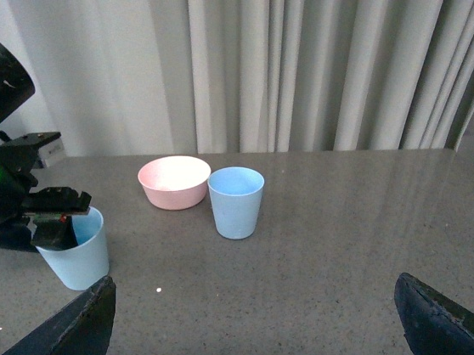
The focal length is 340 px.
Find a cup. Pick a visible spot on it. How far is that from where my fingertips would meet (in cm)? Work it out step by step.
Where the fingertips would meet: pixel (252, 283), depth ~ 10.0 cm
Cup: pixel (236, 187), depth ~ 50.0 cm
Ahead = object depth - fingertip depth = 50.0 - 10.0 = 40.0 cm
Right of the fingertips ~ 0.8 cm
Down from the fingertips ~ -5.3 cm
Distance = sqrt(ahead**2 + right**2 + down**2) = sqrt(40.0**2 + 0.8**2 + (-5.3)**2) = 40.4 cm
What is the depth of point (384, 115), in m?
0.703
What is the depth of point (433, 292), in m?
0.088
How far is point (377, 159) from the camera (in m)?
0.702
